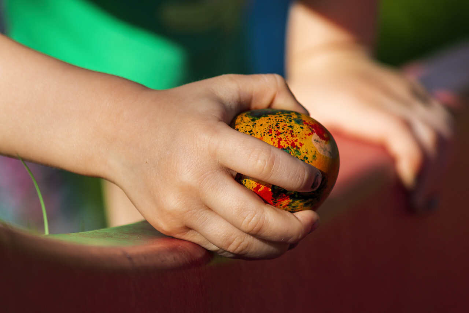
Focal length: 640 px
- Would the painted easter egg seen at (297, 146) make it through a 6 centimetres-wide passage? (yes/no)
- yes
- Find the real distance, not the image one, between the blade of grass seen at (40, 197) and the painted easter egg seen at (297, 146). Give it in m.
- 0.112 metres
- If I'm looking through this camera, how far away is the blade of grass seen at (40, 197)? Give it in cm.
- 27.6 centimetres
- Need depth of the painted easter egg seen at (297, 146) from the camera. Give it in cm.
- 26.9 centimetres
